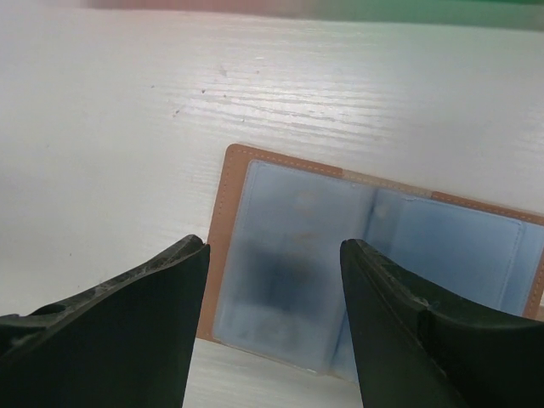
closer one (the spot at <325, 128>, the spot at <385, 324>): the spot at <385, 324>
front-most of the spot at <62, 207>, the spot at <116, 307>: the spot at <116, 307>
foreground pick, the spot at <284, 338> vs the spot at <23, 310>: the spot at <284, 338>
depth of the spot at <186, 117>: 19.1 cm
